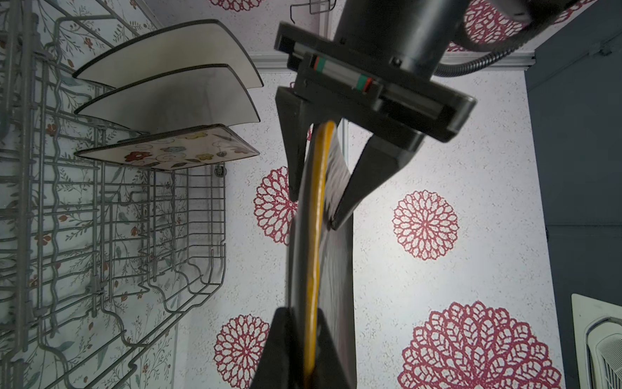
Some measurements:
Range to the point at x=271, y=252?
approx. 64.9 cm
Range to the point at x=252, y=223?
approx. 65.6 cm
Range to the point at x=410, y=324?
approx. 62.8 cm
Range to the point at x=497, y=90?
approx. 68.2 cm
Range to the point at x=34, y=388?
approx. 27.7 cm
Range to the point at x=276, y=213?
approx. 65.9 cm
